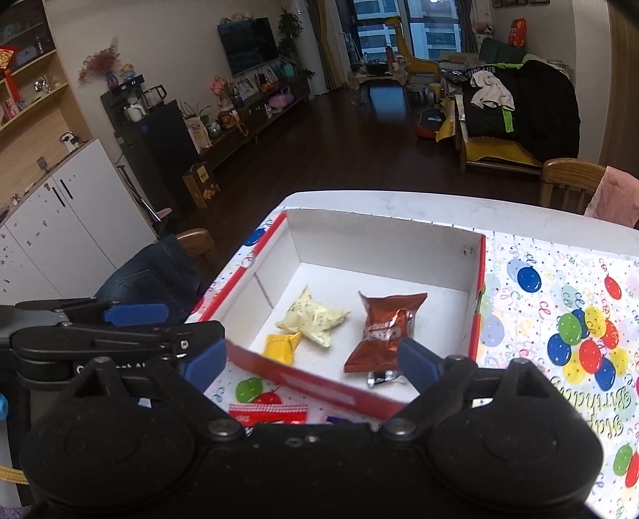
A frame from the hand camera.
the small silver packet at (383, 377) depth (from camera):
31.6 cm.
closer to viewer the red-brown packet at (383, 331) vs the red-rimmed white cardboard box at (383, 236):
The red-brown packet.
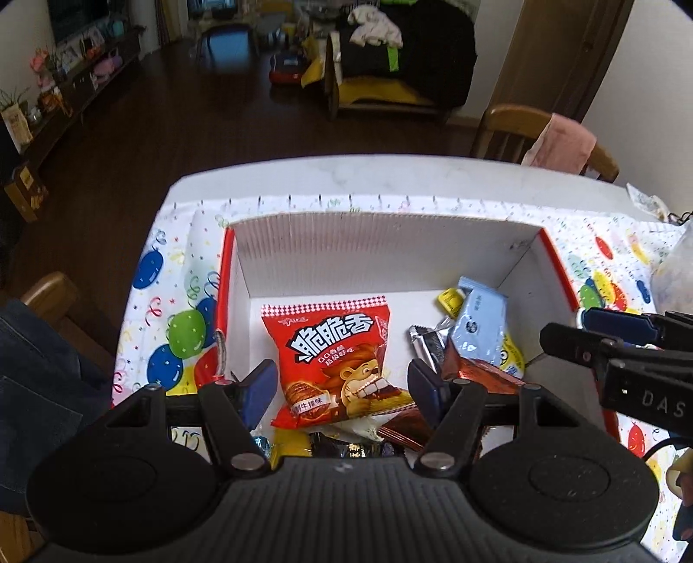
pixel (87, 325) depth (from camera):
37.4 cm.
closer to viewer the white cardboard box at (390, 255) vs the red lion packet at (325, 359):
The red lion packet.
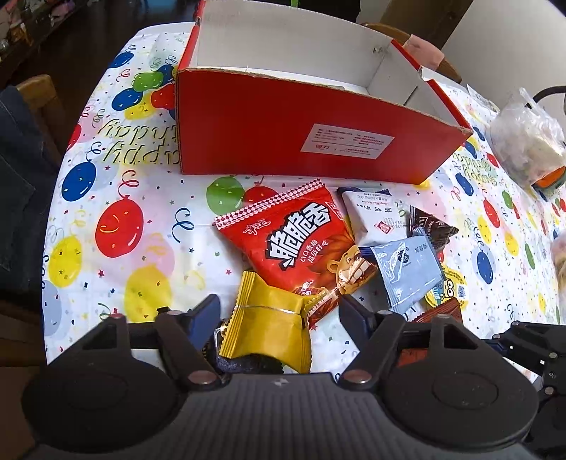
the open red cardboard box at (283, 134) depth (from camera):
19.6 cm.
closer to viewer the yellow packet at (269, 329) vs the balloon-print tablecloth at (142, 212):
The yellow packet.
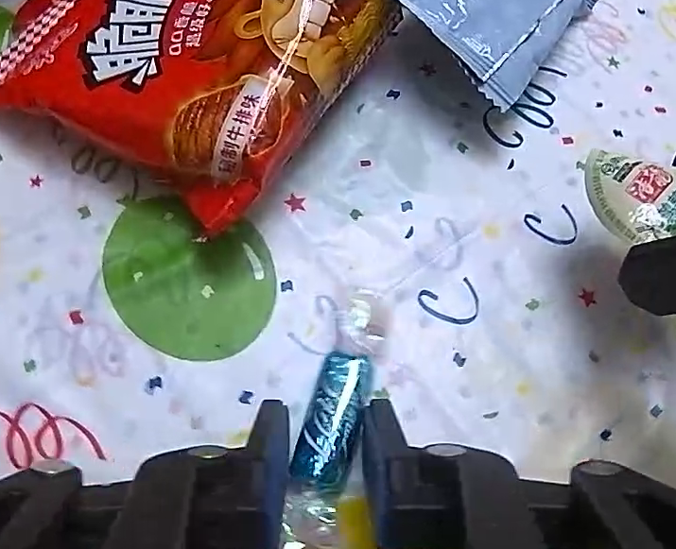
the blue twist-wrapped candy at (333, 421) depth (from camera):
14.9 cm.
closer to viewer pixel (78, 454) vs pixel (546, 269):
Pixel (78, 454).
